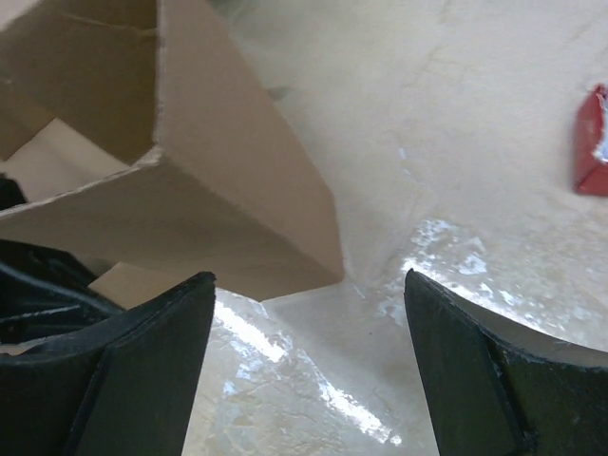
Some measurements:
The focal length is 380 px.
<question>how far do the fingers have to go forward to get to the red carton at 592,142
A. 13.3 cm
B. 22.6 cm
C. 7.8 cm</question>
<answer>C.</answer>
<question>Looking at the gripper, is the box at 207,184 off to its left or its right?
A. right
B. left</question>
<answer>B.</answer>
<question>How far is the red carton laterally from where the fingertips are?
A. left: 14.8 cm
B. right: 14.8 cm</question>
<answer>B.</answer>
